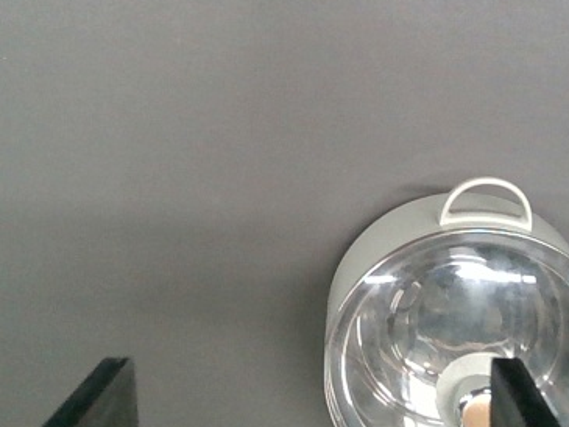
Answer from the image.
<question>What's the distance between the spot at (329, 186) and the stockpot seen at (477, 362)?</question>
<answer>226 millimeters</answer>
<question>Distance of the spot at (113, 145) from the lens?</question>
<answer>602 millimeters</answer>
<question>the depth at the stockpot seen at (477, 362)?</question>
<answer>427 millimeters</answer>
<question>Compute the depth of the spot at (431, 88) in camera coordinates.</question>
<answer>550 millimeters</answer>
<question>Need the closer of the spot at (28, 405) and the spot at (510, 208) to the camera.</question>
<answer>the spot at (510, 208)</answer>
